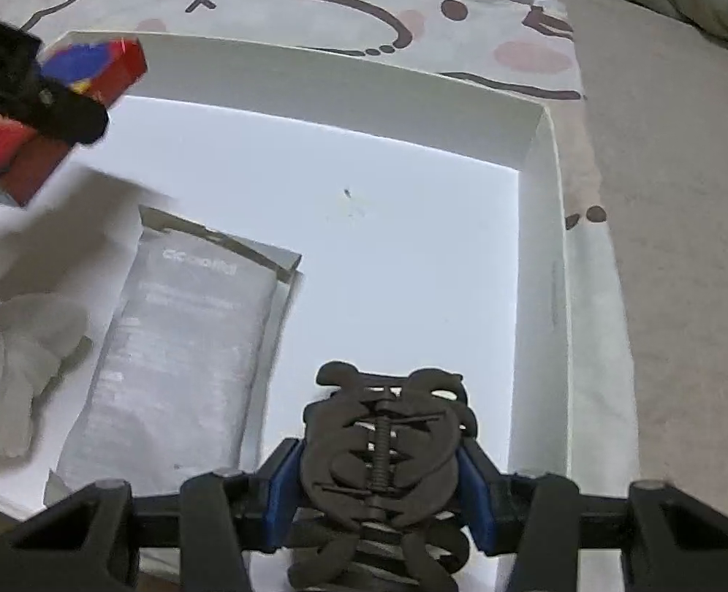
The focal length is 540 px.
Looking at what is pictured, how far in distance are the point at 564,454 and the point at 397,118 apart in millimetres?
220

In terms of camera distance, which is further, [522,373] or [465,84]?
[465,84]

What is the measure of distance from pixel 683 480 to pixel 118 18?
1.708ft

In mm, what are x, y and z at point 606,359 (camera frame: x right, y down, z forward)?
(104, 27, 216)

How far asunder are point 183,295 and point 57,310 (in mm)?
55

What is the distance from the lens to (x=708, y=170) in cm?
37.9

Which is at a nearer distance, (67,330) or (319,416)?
(319,416)

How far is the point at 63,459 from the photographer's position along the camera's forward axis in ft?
0.541

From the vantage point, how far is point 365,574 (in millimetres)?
112

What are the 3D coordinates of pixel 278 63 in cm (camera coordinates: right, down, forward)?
(-5.1, -13.7, 29.8)

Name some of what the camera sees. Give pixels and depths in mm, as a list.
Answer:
- grey foil pouch (185, 365): 194 mm

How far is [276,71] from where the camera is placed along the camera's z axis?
0.991 ft

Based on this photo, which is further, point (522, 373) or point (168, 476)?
point (522, 373)

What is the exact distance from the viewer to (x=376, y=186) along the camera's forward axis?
11.58 inches

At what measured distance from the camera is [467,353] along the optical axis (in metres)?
0.239

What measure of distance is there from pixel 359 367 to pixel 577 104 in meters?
0.250

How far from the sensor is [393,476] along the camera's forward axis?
120 millimetres

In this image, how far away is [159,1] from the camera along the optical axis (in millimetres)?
403
